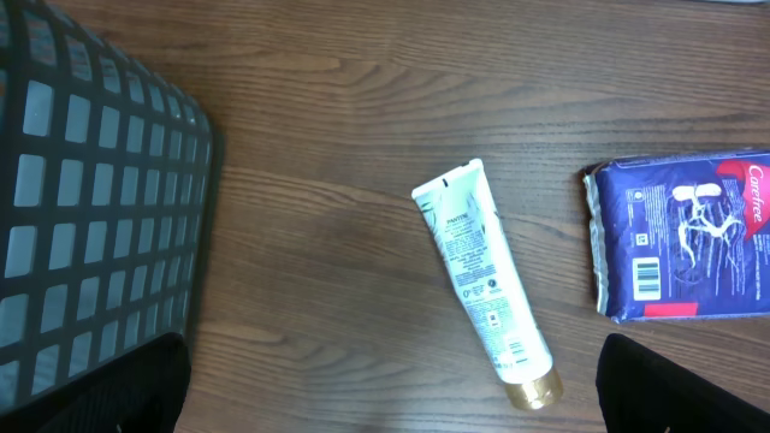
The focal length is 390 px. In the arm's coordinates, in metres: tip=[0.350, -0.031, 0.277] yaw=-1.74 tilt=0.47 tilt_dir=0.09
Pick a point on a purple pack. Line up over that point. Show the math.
Purple pack: pixel (680, 206)
Going straight down, the gripper lands at: (422, 252)
Offset right in the image: about 0.194 m
Offset up in the image: about 0.044 m
Image right, in the arm's axes = (cos(yaw), sin(yaw)) = (cos(-1.74), sin(-1.74)) = (-0.168, -0.986)
Image up, in the arm's axes = (-sin(yaw), cos(yaw)) = (0.986, -0.168)
Move = offset right * image right + offset up * image up = 0.194 * (-0.168, -0.986) + 0.044 * (0.986, -0.168) = (0.011, -0.199) m
Goal = tip + move = (0.350, -0.031) + (0.011, -0.199) = (0.361, -0.230) m
Length of the move = sqrt(0.011^2 + (-0.199)^2) = 0.199 m
Already lined up (within 0.02 m)? 0.199 >= 0.02, so no
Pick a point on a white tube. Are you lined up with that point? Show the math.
White tube: pixel (452, 199)
Going straight down, the gripper lands at: (422, 252)
Offset right in the image: about 0.027 m
Offset up in the image: about 0.050 m
Image right, in the arm's axes = (cos(yaw), sin(yaw)) = (cos(-1.74), sin(-1.74)) = (-0.168, -0.986)
Image up, in the arm's axes = (-sin(yaw), cos(yaw)) = (0.986, -0.168)
Move = offset right * image right + offset up * image up = 0.027 * (-0.168, -0.986) + 0.050 * (0.986, -0.168) = (0.045, -0.035) m
Goal = tip + move = (0.350, -0.031) + (0.045, -0.035) = (0.395, -0.066) m
Length of the move = sqrt(0.045^2 + (-0.035)^2) = 0.057 m
Lined up (within 0.02 m)? 0.057 >= 0.02, so no
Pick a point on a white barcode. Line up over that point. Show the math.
White barcode: pixel (645, 265)
Going straight down, the gripper lands at: (422, 252)
Offset right in the image: about 0.174 m
Offset up in the image: about -0.001 m
Image right, in the arm's axes = (cos(yaw), sin(yaw)) = (cos(-1.74), sin(-1.74)) = (-0.168, -0.986)
Image up, in the arm's axes = (-sin(yaw), cos(yaw)) = (0.986, -0.168)
Move = offset right * image right + offset up * image up = 0.174 * (-0.168, -0.986) + (-0.001) * (0.986, -0.168) = (-0.030, -0.171) m
Goal = tip + move = (0.350, -0.031) + (-0.030, -0.171) = (0.320, -0.202) m
Length of the move = sqrt((-0.030)^2 + (-0.171)^2) = 0.174 m
Already lined up (within 0.02 m)? 0.174 >= 0.02, so no
